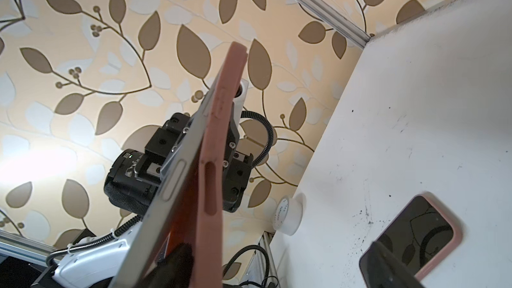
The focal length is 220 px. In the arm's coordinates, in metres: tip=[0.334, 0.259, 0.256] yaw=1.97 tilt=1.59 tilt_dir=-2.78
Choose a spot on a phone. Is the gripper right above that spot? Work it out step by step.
Phone: pixel (423, 235)
Where the gripper would land: (277, 255)
Offset right in the image ≈ -0.020 m (measured parallel to the ground, though from here the point appears right of the landing spot)
Offset up in the image ≈ 0.137 m
Image right, in the arm's axes = (cos(yaw), sin(yaw)) = (cos(1.97), sin(1.97)) = (-0.389, 0.921)
Image up, in the arm's axes = (-sin(yaw), cos(yaw)) = (-0.921, -0.389)
Move = offset right × image right + offset up × image up = -0.020 × (-0.389, 0.921) + 0.137 × (-0.921, -0.389) = (-0.118, -0.072) m
Goal = tip + move = (0.334, 0.259) + (-0.118, -0.072) = (0.216, 0.187) m
Distance to move = √((-0.118)² + (-0.072)²) = 0.138 m
Lined up (within 0.02 m)? 0.138 ≥ 0.02, so no
